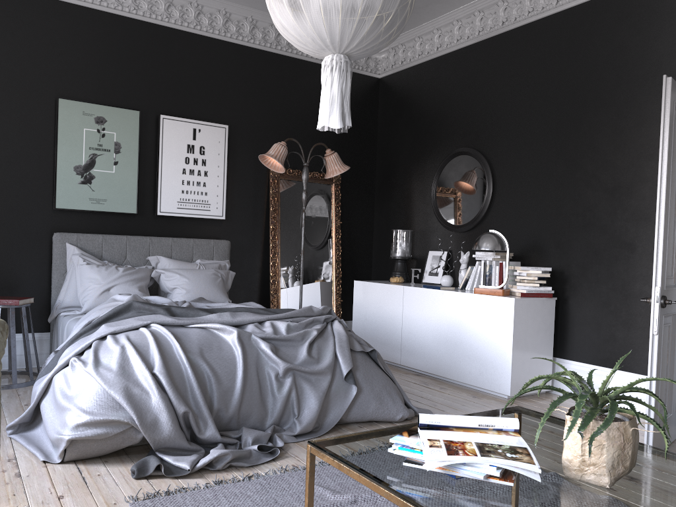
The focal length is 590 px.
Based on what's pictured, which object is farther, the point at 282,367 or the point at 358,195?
the point at 358,195

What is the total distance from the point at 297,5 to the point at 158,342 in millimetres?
2134

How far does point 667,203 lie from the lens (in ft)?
11.8

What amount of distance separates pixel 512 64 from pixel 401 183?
1.99 m

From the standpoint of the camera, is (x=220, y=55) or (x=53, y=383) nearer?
(x=53, y=383)

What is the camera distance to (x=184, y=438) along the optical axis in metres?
3.31

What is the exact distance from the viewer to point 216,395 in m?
3.59

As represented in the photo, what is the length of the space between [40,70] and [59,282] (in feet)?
6.64

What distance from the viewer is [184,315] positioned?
4195 millimetres

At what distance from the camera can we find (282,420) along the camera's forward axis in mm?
3845

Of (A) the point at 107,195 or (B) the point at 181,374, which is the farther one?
(A) the point at 107,195

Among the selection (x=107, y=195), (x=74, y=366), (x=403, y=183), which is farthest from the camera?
(x=403, y=183)

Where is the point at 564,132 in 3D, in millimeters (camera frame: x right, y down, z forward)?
(2074, -1215, 5352)

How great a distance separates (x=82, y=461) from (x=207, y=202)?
3664 millimetres

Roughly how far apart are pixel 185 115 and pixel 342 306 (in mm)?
3003

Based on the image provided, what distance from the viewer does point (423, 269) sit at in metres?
6.93

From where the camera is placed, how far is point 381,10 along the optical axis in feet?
9.22

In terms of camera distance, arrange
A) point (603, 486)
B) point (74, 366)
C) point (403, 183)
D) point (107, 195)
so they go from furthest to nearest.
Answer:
point (403, 183) → point (107, 195) → point (74, 366) → point (603, 486)

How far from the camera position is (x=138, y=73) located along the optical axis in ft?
19.8

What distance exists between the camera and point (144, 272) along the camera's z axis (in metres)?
5.62

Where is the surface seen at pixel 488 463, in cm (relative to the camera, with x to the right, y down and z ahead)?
(42, 56, 165)

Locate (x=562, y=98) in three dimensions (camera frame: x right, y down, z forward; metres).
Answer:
(2.07, -1.53, 5.38)

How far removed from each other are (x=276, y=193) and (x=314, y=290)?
1247mm
